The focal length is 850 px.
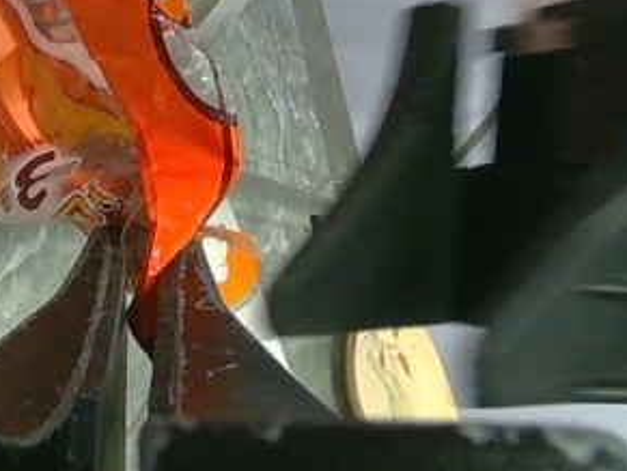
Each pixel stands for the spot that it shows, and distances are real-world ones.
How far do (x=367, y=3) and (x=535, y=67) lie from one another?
0.670 metres

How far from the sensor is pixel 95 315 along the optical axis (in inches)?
3.93

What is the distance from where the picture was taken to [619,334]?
19.4 centimetres

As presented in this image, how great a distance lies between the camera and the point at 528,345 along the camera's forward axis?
175 millimetres

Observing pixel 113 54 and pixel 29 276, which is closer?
pixel 113 54

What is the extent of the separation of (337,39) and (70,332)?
0.852 metres

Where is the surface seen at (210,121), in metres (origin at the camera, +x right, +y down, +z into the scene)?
(-0.016, -0.018, 0.129)

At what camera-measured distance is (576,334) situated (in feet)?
0.605

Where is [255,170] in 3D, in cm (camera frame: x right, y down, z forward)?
(-5.0, -5.5, 70.9)

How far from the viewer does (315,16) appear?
0.907 m

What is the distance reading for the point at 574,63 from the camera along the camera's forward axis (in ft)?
0.791

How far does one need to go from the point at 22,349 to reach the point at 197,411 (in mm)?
24

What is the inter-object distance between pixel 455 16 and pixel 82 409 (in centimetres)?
20.5

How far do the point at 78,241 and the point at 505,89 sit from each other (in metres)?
0.297

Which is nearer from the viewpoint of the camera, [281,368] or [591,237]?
[281,368]

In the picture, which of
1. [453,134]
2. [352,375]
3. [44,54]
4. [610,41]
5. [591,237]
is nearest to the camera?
[44,54]

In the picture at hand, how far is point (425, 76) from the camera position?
0.806ft

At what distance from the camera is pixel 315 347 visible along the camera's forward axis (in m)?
0.700

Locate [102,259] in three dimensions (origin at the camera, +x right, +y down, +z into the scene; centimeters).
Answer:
(-3.1, 0.4, 12.3)

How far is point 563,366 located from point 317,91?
28.64 inches

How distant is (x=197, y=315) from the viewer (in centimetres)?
10.2

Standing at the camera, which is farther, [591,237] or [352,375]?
[352,375]

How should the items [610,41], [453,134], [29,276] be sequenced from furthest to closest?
[29,276] → [453,134] → [610,41]
